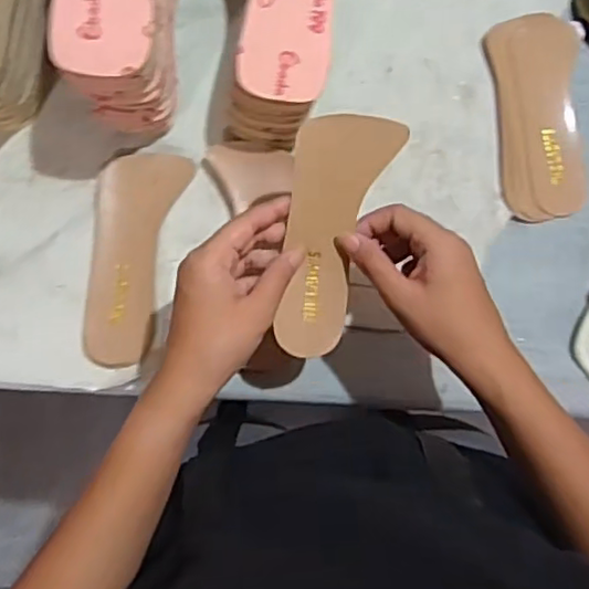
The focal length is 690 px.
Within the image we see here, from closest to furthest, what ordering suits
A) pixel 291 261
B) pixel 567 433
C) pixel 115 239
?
1. pixel 567 433
2. pixel 291 261
3. pixel 115 239

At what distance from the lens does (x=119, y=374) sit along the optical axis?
51.2cm

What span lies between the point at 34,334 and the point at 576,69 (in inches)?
18.09

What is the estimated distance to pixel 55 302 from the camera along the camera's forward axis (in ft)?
1.673

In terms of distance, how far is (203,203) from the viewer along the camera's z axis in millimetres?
526

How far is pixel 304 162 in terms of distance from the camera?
41.5 centimetres

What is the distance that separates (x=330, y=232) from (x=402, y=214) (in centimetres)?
4.7

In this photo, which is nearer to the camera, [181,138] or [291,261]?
[291,261]

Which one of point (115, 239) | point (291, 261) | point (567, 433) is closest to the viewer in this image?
point (567, 433)

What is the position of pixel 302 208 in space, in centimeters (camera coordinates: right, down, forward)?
(0.5, -5.5, 42.6)

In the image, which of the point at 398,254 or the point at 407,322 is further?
the point at 398,254

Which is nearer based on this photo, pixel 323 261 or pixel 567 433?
pixel 567 433

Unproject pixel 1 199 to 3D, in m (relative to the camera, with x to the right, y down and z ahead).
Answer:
(-0.218, -0.073, 0.514)

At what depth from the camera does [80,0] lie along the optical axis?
380 millimetres

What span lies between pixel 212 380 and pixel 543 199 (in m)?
0.301

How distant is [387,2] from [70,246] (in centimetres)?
31.2

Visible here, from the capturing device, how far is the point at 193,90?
1.709ft

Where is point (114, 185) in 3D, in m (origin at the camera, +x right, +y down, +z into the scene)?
(-0.132, -0.082, 0.505)

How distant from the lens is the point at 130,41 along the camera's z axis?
0.383m

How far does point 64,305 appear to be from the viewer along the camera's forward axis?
0.510 meters

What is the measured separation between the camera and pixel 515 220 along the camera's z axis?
1.733ft

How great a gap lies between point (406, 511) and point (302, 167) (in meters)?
0.205

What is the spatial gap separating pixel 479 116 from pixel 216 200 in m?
0.214
